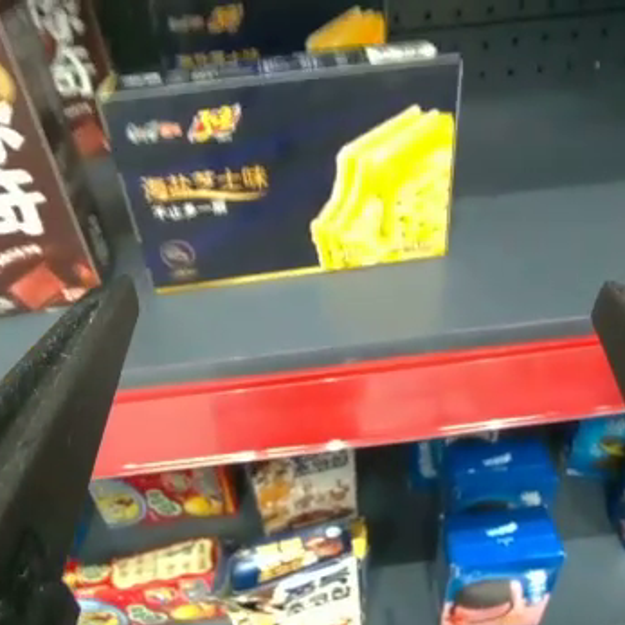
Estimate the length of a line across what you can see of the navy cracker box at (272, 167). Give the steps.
Actual size ≈ 15.4 cm
Opposite edges: (124, 186), (455, 145)
Size in the image = √((455 - 124)² + (186 - 145)²) = 334 px
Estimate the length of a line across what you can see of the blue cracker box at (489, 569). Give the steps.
Actual size ≈ 9.6 cm
Opposite edges: (442, 571), (559, 568)
Size in the image = √((559 - 442)² + (571 - 568)²) = 117 px
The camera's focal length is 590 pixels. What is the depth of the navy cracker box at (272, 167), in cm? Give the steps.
Distance = focal length × actual size / size in the image = 590 × 15.4 / 334 = 27.2 cm
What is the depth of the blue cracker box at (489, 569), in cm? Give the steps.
Distance = focal length × actual size / size in the image = 590 × 9.6 / 117 = 48.4 cm
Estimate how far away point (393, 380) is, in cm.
26.6
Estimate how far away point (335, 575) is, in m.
0.456
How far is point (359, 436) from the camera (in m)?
0.274
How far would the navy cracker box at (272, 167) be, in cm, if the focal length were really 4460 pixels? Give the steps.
Distance = focal length × actual size / size in the image = 4460 × 15.4 / 334 = 205.6 cm
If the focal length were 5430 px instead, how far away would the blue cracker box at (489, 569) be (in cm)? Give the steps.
Distance = focal length × actual size / size in the image = 5430 × 9.6 / 117 = 445.5 cm
